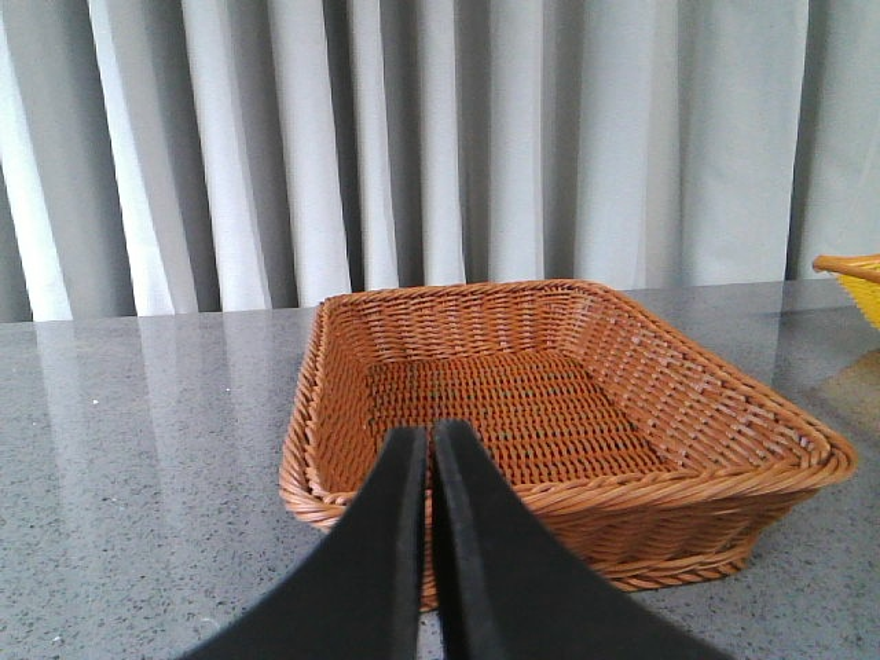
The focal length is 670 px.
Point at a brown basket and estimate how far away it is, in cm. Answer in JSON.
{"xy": [655, 457], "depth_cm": 39.2}
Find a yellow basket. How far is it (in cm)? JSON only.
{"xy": [857, 274], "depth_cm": 55.8}
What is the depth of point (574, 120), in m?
0.739
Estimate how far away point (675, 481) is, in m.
0.258
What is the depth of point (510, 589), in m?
0.067
